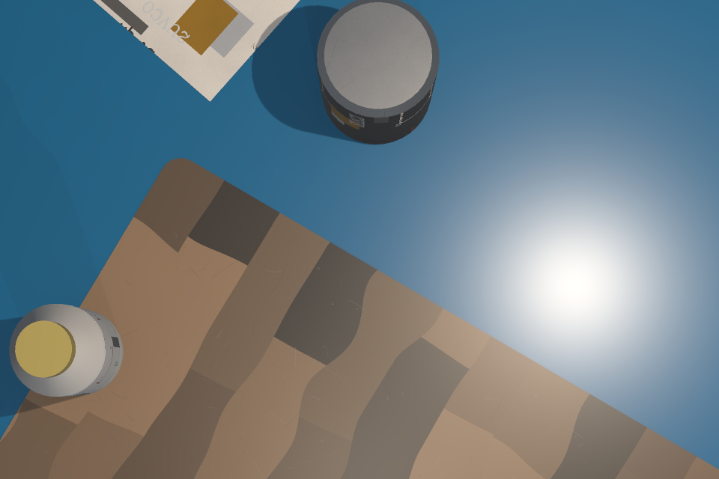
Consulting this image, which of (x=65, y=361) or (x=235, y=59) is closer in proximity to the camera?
(x=65, y=361)

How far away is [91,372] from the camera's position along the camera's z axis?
993 millimetres

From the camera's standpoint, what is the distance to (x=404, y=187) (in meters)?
1.092

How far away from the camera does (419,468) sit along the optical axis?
3.541ft

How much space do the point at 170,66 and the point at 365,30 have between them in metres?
0.169

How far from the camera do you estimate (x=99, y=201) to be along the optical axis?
109.2cm

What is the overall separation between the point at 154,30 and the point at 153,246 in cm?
13.1

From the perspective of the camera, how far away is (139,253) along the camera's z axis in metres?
1.089

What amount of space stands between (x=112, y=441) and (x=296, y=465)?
4.33 inches

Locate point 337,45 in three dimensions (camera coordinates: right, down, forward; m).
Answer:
(-0.012, -0.104, 0.976)

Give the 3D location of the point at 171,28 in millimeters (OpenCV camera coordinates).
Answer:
(-114, -128, 1100)

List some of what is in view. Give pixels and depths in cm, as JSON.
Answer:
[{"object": "bottle", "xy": [65, 350], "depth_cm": 95.9}]

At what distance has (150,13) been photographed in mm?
1100

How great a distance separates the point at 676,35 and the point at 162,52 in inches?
12.22

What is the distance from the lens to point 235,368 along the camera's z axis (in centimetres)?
108.4

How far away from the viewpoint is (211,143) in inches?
43.10

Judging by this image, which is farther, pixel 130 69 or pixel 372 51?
pixel 130 69
